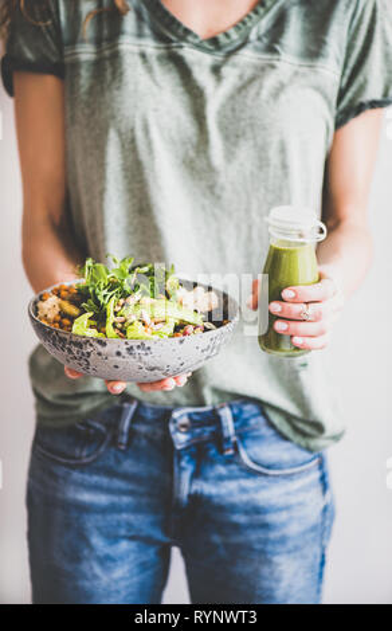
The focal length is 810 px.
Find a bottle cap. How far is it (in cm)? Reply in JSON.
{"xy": [296, 224], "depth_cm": 81.2}
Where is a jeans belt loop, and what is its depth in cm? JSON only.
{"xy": [227, 428], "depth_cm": 90.7}
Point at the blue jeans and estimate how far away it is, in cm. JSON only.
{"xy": [180, 505], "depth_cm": 92.1}
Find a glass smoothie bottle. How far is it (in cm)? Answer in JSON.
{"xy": [289, 265], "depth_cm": 83.1}
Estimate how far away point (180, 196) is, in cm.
92.0
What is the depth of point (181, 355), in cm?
74.3
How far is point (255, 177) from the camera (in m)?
0.904
